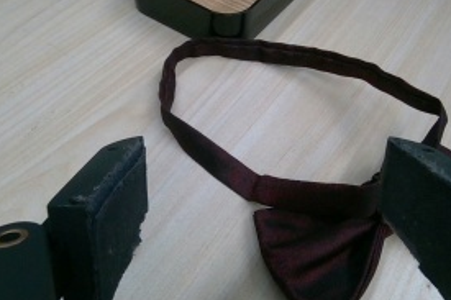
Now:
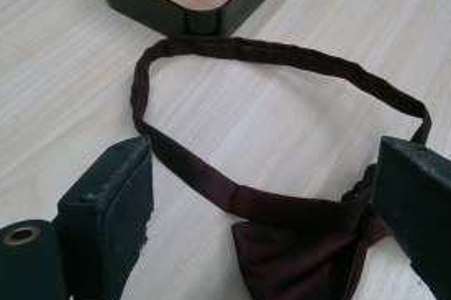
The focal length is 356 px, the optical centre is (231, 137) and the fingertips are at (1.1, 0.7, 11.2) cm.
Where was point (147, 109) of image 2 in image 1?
[174, 104]
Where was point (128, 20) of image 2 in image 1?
[156, 23]
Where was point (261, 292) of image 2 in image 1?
[282, 273]
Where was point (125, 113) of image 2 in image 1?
[152, 108]
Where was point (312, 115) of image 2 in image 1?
[330, 114]
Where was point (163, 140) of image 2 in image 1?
[189, 131]
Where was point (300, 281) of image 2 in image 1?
[320, 264]
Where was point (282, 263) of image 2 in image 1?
[303, 247]
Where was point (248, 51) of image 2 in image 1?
[270, 53]
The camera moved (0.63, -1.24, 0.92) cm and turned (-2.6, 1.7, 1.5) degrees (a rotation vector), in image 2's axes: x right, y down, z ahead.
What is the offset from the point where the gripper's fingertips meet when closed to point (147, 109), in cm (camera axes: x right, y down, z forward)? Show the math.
In image 1: (174, 104)
Lens distortion: small
Corrected for the turn = (174, 104) rotated by (2.6, -1.7, -1.5) degrees = (162, 89)
Shift in y = 89 − 109 = -20 px
Pixels from centre = 89 − 137 = -48 px
Depth = (focal length × move down − pixels from centre × move ahead) / shift = (356 × (-1.24) − (-48) × 0.92) / (-20) = (-441.44 − (-44.16)) / (-20) = -397.28 / (-20) = 19.9 cm
Right of the camera = (x − centre x) × depth / focal length = (147 − 231) × 19.9 / 356 = -4.7 cm
Down from the camera = (y − centre y) × depth / focal length = (109 − 137) × 19.9 / 356 = -1.6 cm
From the fingertips = (right, down, depth) − fingertips = (-4.7, -1.6, 19.9) − (1.1, 0.7, 11.2) = (-5.8, -2.3, 8.7) cm
Would closing now pinch that exact spot? no
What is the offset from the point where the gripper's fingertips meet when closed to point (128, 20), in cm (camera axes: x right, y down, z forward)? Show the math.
In image 1: (156, 23)
Lens distortion: small
Corrected for the turn = (156, 23) rotated by (2.6, -1.7, -1.5) degrees = (140, 6)
Shift in y = 6 − 20 = -14 px
Pixels from centre = 6 − 137 = -131 px
Depth = (focal length × move down − pixels from centre × move ahead) / shift = (356 × (-1.24) − (-131) × 0.92) / (-14) = (-441.44 − (-120.52)) / (-14) = -320.92 / (-14) = 22.9 cm
Right of the camera = (x − centre x) × depth / focal length = (128 − 231) × 22.9 / 356 = -6.6 cm
Down from the camera = (y − centre y) × depth / focal length = (20 − 137) × 22.9 / 356 = -7.5 cm
From the fingertips = (right, down, depth) − fingertips = (-6.6, -7.5, 22.9) − (1.1, 0.7, 11.2) = (-7.7, -8.2, 11.7) cm
Would closing now pinch that exact spot? no
